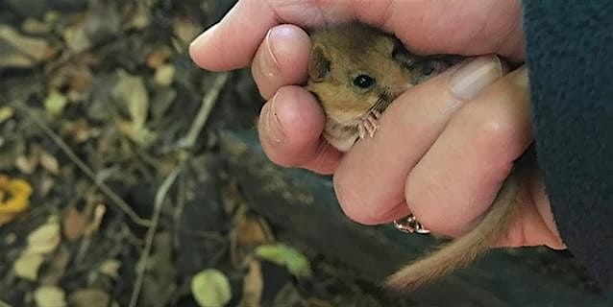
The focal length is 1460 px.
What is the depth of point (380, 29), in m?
0.48
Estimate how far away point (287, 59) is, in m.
0.47
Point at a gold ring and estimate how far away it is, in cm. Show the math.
Location: (410, 224)
Endpoints: (394, 221), (429, 230)
Apparent size = √((429 − 394)² + (230 − 221)²) = 36 px
True size ≈ 1.3 cm
Distance = focal length × true size ÷ apparent size = 1460 × 1.3 ÷ 36 = 52.7 cm
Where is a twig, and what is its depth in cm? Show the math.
Location: (84, 167)
Endpoints: (13, 102), (148, 225)
Apparent size = √((148 − 13)² + (225 − 102)²) = 183 px
True size ≈ 9.7 cm
Distance = focal length × true size ÷ apparent size = 1460 × 9.7 ÷ 183 = 77.4 cm
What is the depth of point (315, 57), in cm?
46.9
